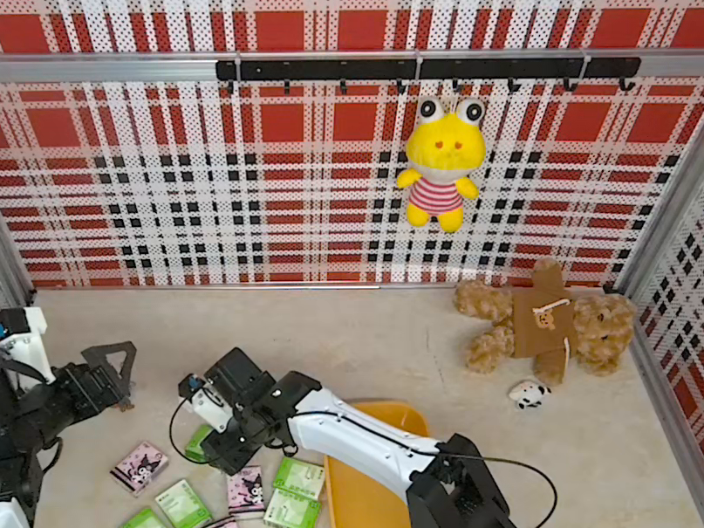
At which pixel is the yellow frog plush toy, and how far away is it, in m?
(445, 148), 0.936 m
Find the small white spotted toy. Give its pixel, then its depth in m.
(525, 394), 1.061 m
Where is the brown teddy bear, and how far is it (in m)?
(543, 321), 1.087 m
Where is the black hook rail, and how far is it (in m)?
(567, 69), 0.899 m
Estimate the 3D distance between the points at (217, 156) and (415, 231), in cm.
39.7
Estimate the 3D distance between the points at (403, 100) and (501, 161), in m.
0.213
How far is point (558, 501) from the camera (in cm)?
62.1
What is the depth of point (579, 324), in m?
1.062
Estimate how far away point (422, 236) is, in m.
1.221
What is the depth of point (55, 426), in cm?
68.8
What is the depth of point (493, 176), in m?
1.106
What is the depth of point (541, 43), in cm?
91.0
